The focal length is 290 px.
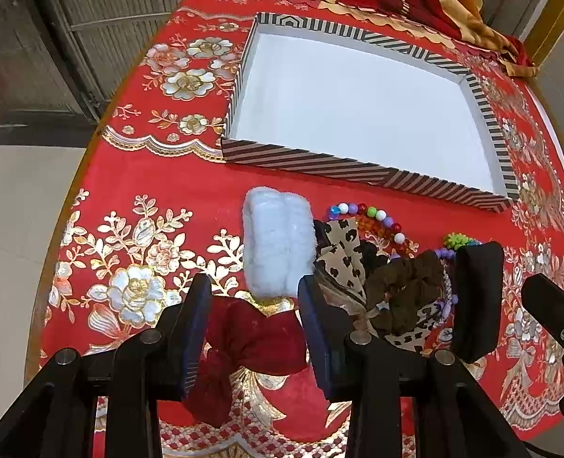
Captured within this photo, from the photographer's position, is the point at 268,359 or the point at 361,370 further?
the point at 268,359

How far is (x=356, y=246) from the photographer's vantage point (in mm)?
202

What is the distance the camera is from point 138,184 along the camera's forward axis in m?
0.240

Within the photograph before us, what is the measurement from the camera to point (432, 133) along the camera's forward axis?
30.3cm

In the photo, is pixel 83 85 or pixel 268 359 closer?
pixel 268 359

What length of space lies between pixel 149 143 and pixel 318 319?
0.244m

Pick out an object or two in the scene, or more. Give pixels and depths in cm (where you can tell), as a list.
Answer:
- dark red velvet scrunchie [252,345]: 19.2 cm
- fluffy white hair band [278,246]

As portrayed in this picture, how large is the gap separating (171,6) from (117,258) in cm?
86.7

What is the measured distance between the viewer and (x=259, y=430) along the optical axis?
0.608 feet

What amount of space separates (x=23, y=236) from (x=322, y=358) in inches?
60.34

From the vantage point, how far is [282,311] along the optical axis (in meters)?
0.220

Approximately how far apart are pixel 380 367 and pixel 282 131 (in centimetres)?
24.6

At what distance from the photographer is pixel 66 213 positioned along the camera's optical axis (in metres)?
0.214

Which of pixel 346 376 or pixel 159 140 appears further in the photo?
pixel 159 140

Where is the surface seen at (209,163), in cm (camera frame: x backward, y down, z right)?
(-25.7, -6.1, -6.6)

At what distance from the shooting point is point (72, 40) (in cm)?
70.6

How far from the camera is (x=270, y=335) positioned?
0.641 ft

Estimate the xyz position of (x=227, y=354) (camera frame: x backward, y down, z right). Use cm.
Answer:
(-18.7, 8.8, -3.6)
